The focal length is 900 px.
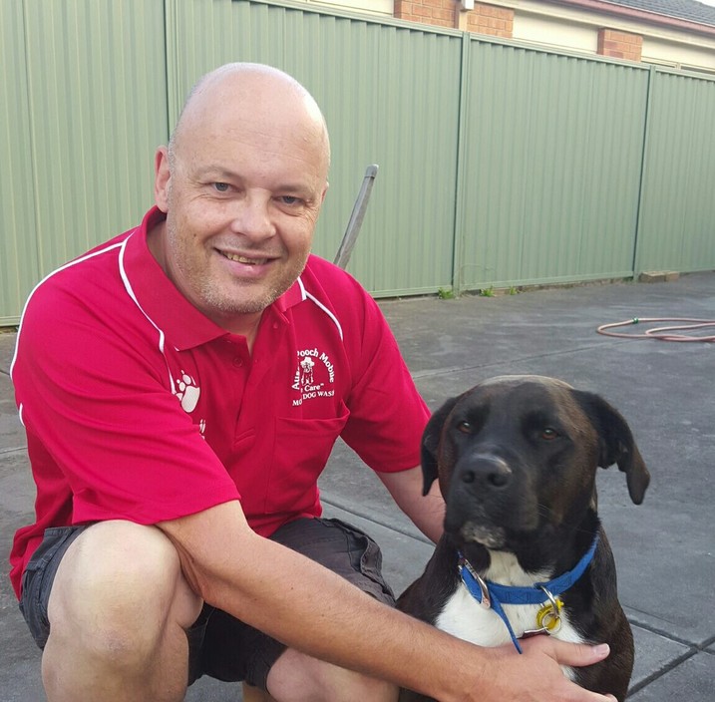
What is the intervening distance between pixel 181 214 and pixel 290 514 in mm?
867

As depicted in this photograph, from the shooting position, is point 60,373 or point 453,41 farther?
point 453,41

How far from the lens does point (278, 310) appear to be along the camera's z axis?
234cm

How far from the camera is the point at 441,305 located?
979cm

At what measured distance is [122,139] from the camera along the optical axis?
782 centimetres

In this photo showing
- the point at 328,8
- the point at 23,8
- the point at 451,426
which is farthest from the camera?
the point at 328,8

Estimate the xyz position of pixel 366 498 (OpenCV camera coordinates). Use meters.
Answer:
(0.04, 0.66, 4.04)

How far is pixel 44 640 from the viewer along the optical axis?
6.87ft

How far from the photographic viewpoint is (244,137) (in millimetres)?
2078

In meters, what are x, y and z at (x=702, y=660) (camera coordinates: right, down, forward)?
(1.02, 0.91, 2.66)

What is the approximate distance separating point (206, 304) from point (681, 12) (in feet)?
59.9

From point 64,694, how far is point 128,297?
0.87 metres

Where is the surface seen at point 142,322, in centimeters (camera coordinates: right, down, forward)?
(-49, -7, 207)

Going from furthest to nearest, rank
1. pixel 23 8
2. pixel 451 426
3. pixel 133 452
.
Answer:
pixel 23 8, pixel 451 426, pixel 133 452

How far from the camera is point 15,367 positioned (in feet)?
6.70

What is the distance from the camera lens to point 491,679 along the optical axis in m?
1.88

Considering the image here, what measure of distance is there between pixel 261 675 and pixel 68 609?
54cm

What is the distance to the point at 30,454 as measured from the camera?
221cm

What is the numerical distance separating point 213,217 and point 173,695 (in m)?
1.08

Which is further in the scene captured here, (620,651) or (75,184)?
(75,184)

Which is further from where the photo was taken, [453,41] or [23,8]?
[453,41]

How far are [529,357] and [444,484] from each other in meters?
4.82

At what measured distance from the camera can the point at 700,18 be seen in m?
18.2
